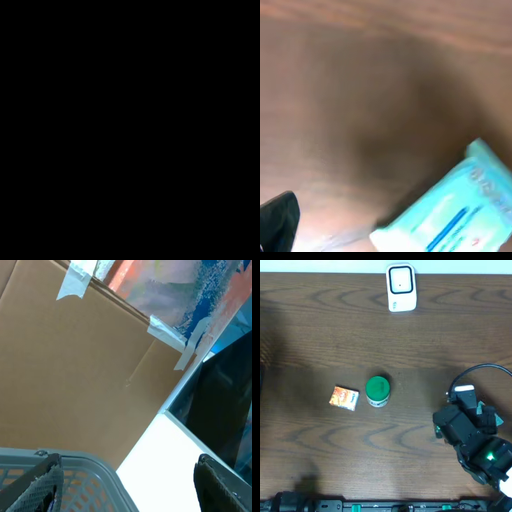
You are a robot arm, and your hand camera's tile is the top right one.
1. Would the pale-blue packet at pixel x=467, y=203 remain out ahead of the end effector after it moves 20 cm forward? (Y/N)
N.
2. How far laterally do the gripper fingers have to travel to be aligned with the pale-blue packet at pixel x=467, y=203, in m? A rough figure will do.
Right: 0.05 m.
